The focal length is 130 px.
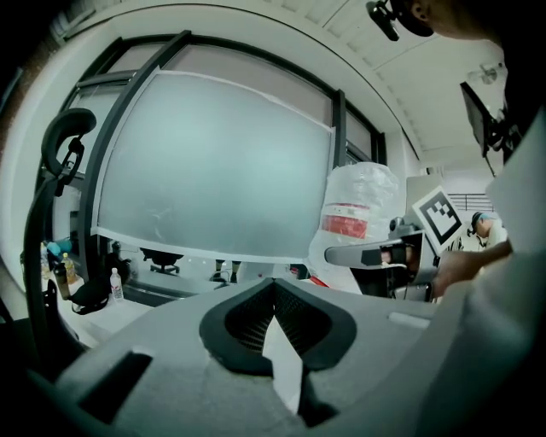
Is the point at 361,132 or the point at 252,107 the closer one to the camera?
the point at 252,107

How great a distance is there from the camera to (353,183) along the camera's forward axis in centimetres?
37.9

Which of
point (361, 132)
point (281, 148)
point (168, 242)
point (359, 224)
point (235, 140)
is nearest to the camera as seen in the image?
point (359, 224)

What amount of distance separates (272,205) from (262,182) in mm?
162

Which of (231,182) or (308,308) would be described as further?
(231,182)

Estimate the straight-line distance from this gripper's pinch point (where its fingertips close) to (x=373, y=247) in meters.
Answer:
0.10

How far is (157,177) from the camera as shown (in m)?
0.58

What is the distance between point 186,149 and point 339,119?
126.3 cm

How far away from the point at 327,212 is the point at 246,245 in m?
0.53

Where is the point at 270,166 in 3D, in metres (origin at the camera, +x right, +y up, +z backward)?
(-0.013, 0.328, -0.817)

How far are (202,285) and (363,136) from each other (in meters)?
2.34

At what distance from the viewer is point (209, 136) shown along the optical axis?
0.66m

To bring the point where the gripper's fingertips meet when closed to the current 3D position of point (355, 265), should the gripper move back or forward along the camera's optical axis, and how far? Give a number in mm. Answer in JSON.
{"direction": "forward", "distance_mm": 25}

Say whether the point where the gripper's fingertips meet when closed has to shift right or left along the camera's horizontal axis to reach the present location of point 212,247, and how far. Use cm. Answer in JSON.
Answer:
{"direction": "left", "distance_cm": 37.0}

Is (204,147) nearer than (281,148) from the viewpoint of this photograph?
Yes

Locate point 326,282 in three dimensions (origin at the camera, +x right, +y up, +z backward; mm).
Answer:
(191, -242, -412)

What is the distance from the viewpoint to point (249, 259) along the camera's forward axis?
79.7cm

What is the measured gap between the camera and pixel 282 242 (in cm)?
87.6

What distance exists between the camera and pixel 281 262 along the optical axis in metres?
0.88

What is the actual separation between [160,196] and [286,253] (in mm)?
874

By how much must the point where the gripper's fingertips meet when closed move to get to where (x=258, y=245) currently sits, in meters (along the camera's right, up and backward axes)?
(-0.103, -0.138, -0.704)

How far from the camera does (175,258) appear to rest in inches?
42.30

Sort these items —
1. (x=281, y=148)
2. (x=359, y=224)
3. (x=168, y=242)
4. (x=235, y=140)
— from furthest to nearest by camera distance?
1. (x=281, y=148)
2. (x=235, y=140)
3. (x=168, y=242)
4. (x=359, y=224)

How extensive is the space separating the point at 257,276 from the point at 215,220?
0.56m

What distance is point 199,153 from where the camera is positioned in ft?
2.14

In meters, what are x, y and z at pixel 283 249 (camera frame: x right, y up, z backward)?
(0.075, -0.238, -0.882)

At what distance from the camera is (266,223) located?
0.83m
